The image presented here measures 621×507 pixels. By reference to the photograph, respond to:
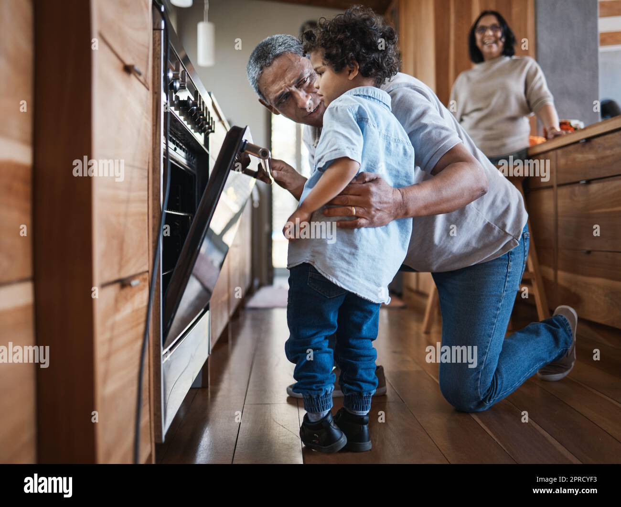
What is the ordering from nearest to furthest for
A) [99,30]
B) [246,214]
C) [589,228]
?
[99,30]
[589,228]
[246,214]

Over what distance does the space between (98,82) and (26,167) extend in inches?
5.3

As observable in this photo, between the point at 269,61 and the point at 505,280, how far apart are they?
80 cm

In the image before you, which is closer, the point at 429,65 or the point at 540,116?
the point at 540,116

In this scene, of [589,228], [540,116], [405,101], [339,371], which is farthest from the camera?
[540,116]

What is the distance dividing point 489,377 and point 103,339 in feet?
3.09

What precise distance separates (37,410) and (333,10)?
5.45 metres

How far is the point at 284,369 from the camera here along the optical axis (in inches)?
68.7

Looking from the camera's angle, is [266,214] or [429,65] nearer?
[429,65]

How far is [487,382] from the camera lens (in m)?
1.25

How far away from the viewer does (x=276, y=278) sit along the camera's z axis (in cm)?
575

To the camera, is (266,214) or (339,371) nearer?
(339,371)

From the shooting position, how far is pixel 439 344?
6.93 ft

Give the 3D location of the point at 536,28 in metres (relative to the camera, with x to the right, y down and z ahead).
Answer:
(1.33, -1.32, 3.01)

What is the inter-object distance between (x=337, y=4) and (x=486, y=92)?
3.25 metres

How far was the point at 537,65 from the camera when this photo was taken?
242 centimetres

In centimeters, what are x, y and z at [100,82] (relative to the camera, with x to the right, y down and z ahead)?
(-26, -21, 63)

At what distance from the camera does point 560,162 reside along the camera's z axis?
2.11 meters

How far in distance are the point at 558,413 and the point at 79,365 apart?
3.72 ft

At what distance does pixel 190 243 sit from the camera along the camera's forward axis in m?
0.93

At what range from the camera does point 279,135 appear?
17.7 feet

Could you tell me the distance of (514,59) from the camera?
247cm

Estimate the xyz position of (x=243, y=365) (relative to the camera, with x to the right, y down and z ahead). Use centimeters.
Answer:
(-24, 40, 180)
